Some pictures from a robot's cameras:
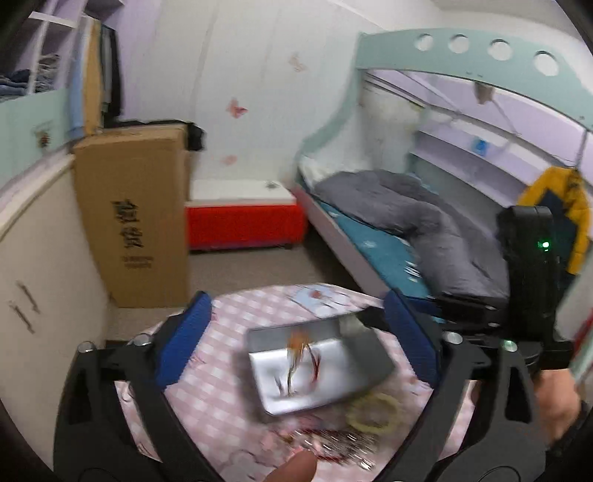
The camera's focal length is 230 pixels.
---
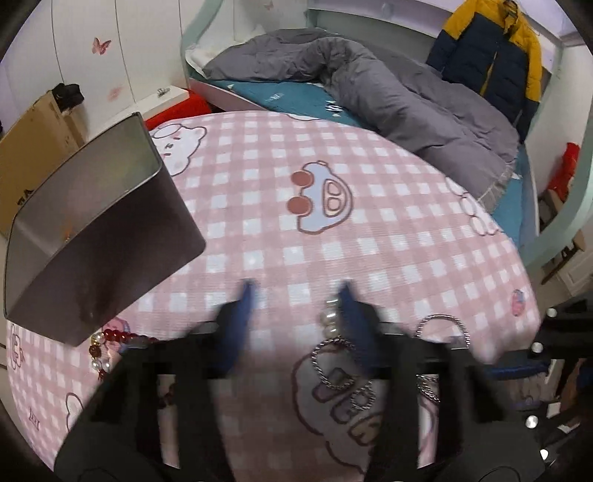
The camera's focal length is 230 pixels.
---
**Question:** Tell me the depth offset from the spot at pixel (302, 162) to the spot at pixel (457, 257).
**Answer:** Approx. -0.04 metres.

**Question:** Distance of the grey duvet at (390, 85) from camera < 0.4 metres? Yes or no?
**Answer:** No.

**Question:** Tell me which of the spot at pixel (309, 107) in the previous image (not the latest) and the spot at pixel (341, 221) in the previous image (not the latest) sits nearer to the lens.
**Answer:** The spot at pixel (341, 221) in the previous image (not the latest).

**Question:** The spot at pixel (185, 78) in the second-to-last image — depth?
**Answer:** Approx. 1.02 metres.

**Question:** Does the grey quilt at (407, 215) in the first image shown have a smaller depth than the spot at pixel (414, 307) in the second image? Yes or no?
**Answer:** No.

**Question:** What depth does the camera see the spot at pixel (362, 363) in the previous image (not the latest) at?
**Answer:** Approx. 0.24 metres.

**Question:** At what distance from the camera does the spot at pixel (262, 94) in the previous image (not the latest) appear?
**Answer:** Approx. 1.26 metres.

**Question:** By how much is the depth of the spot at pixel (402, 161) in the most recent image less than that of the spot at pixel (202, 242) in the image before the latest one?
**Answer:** 1.09 metres.

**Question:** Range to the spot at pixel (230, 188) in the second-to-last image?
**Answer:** Approx. 1.38 metres.

